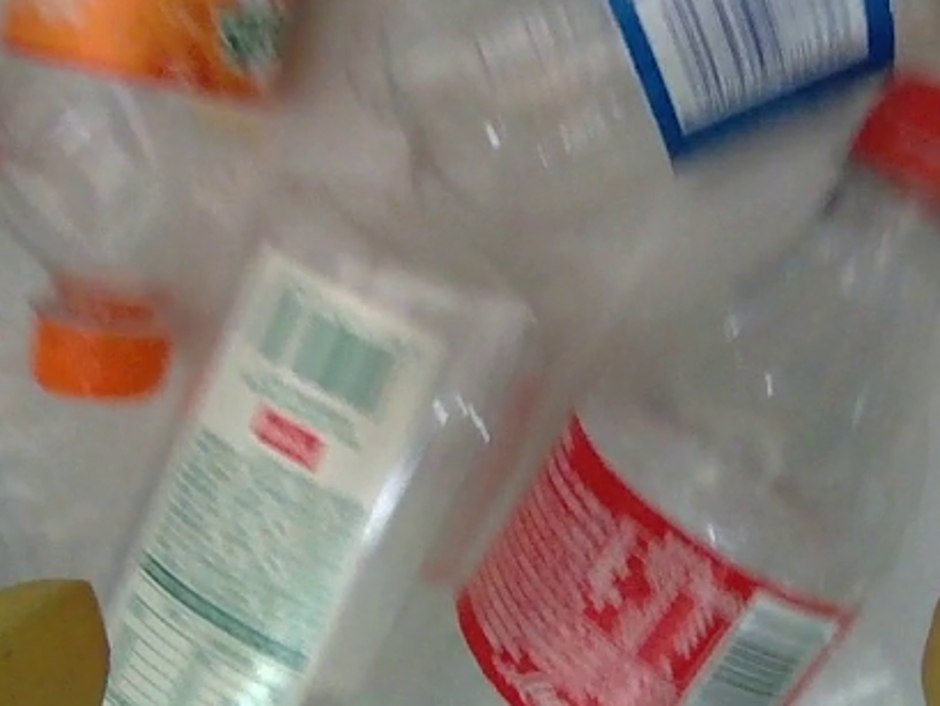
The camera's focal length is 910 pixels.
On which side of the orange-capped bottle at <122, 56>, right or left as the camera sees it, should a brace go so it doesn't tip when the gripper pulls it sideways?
Right
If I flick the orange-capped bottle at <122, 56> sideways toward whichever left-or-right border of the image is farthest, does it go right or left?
Right
